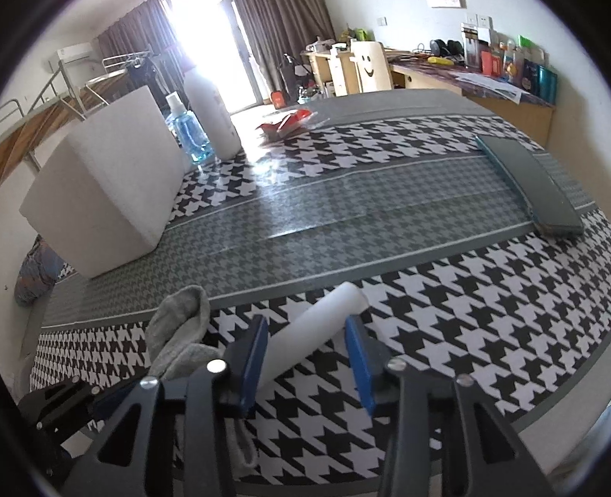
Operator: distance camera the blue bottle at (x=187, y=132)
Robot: The blue bottle at (x=187, y=132) is at a depth of 0.300 m.
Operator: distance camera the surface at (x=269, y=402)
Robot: The surface at (x=269, y=402) is at a depth of 0.108 m.
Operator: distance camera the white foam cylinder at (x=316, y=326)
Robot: The white foam cylinder at (x=316, y=326) is at a depth of 0.119 m.
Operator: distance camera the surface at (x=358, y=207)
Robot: The surface at (x=358, y=207) is at a depth of 0.182 m.
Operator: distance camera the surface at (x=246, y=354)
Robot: The surface at (x=246, y=354) is at a depth of 0.084 m.
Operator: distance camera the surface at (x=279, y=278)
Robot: The surface at (x=279, y=278) is at a depth of 0.157 m.
